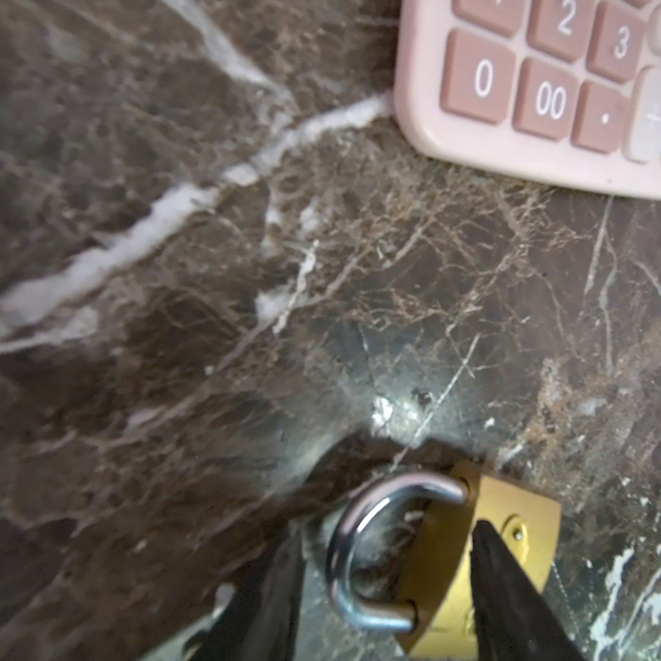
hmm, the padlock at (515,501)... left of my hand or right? Right.
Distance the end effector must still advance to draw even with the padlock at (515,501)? Approx. 1.6 cm.
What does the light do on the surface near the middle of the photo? It reflects as a bright glare
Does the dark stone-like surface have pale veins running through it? Yes, it does
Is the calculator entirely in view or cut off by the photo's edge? The calculator is cut off by the edge of the photo.
